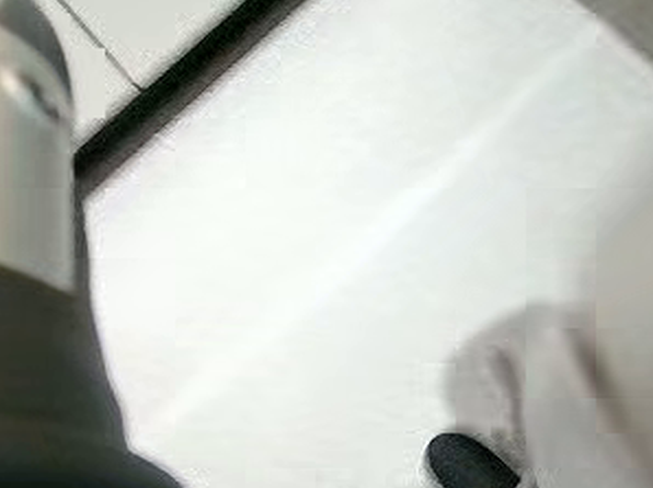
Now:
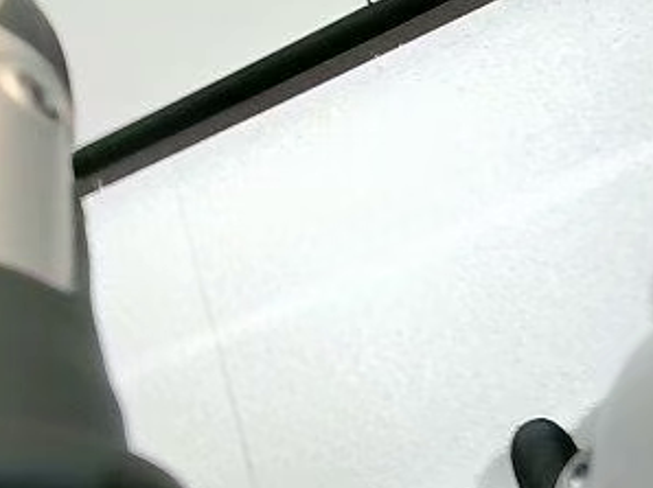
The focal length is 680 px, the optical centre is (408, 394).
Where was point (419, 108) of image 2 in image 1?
[230, 175]
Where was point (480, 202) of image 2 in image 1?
[331, 249]
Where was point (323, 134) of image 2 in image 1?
[137, 234]
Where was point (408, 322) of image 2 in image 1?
[308, 394]
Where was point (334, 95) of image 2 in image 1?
[132, 190]
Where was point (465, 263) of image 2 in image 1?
[341, 315]
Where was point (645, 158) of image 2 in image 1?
[471, 156]
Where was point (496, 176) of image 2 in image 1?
[336, 218]
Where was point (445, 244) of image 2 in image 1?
[313, 302]
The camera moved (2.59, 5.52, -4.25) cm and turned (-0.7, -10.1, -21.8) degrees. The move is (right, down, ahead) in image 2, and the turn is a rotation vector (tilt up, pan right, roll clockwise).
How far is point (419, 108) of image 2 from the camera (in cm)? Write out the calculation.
In image 1: (230, 175)
Lens distortion: small
Without the rotation = (230, 175) rotated by (0.7, 10.1, 21.8) degrees = (444, 143)
Parallax in y = 143 - 108 = 35 px
Pixels from centre = 143 - 394 = -251 px
Depth = (focal length × move down - pixels from centre × move ahead) / parallax = (680 × 5.52 - (-251) × (-4.25)) / 35 = (3753.6 - 1066.75) / 35 = 2686.85 / 35 = 76.8 cm
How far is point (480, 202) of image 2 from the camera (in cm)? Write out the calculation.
In image 1: (331, 249)
Lens distortion: small
Without the rotation = (331, 249) rotated by (0.7, 10.1, 21.8) degrees = (510, 244)
Parallax in y = 244 - 202 = 42 px
Pixels from centre = 244 - 394 = -150 px
Depth = (focal length × move down - pixels from centre × move ahead) / parallax = (680 × 5.52 - (-150) × (-4.25)) / 42 = (3753.6 - 637.5) / 42 = 3116.1 / 42 = 74.2 cm
